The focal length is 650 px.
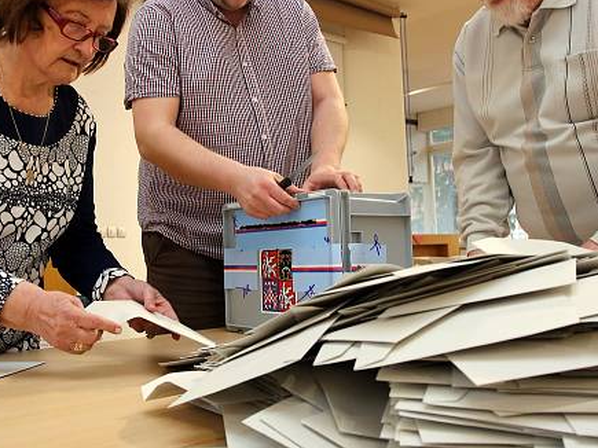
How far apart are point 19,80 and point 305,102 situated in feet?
2.21

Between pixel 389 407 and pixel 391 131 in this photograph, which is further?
pixel 391 131

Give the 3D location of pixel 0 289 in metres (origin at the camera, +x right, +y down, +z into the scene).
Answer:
(-0.38, 0.08, 0.81)

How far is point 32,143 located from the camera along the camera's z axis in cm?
100

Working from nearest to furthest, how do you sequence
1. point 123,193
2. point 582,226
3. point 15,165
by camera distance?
point 15,165
point 582,226
point 123,193

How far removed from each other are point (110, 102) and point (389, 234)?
11.9 feet

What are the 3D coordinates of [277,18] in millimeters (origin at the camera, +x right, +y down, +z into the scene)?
(-52, -482, 1498)

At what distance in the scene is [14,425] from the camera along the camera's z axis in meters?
0.55

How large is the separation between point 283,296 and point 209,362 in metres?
0.47

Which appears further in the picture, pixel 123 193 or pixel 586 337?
pixel 123 193

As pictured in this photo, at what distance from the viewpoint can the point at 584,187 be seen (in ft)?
4.04

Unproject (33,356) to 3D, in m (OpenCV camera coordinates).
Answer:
(-0.41, 0.20, 0.98)

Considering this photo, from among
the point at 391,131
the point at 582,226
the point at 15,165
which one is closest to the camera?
the point at 15,165

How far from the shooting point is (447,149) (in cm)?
1255

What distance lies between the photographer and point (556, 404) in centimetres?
33

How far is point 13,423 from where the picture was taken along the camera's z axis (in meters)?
0.56

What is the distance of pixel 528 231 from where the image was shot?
1344 mm

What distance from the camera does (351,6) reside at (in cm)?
611

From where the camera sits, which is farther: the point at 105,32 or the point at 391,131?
the point at 391,131

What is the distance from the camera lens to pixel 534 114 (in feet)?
4.19

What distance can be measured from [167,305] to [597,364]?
32.2 inches

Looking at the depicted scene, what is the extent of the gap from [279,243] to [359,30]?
5.78 meters

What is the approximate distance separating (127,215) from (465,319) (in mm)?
4212
